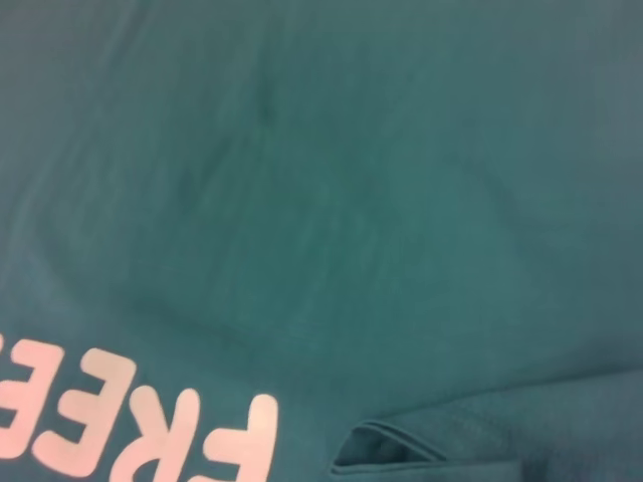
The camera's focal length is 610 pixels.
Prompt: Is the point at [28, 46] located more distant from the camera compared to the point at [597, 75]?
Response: yes

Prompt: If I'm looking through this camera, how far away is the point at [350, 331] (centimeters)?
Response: 25.5

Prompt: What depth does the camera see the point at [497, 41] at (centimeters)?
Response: 31.1

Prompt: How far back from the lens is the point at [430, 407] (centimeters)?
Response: 23.0

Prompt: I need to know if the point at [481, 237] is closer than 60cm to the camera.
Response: yes

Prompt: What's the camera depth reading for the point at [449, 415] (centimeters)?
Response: 22.7

